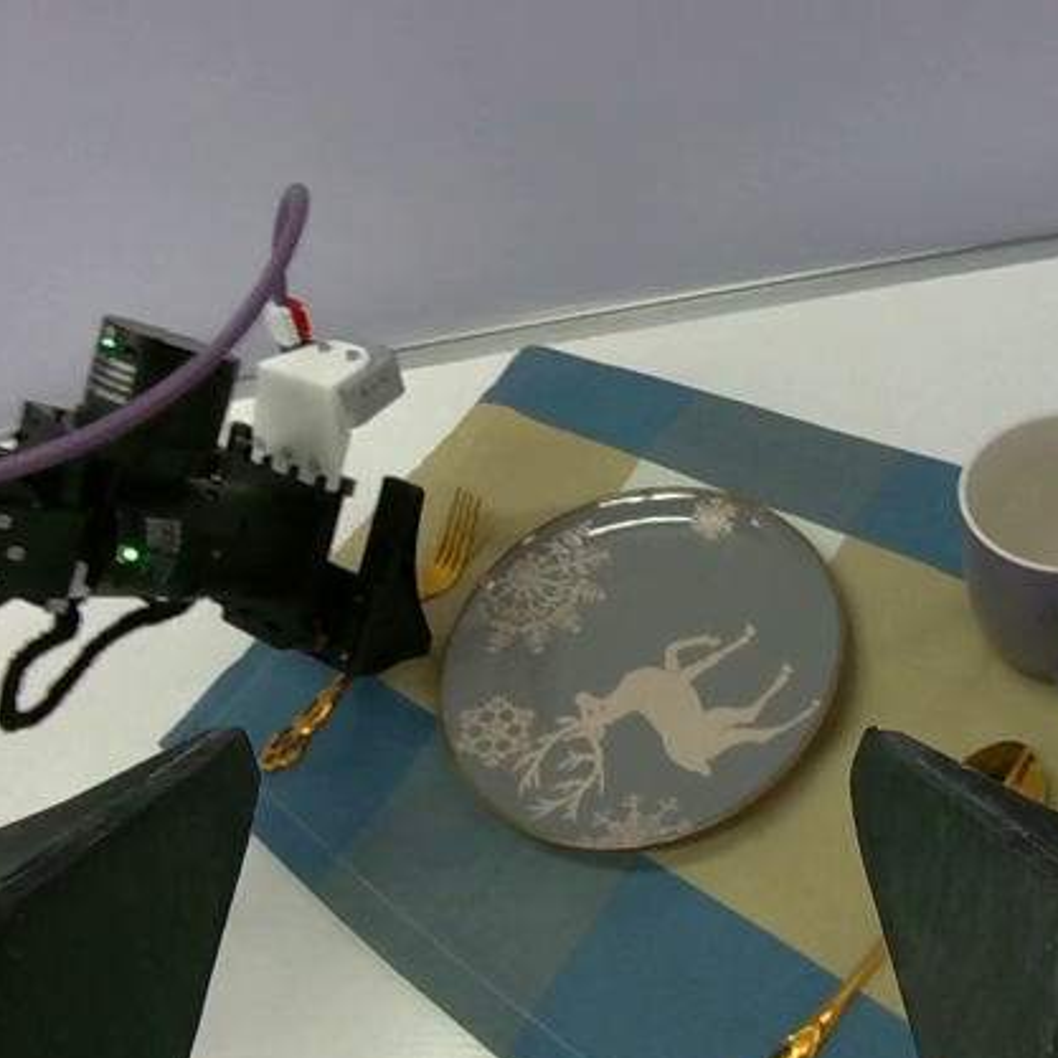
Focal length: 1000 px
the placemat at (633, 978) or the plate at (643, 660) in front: The placemat.
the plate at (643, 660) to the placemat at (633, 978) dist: 16 centimeters.
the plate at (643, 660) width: 21 centimeters.
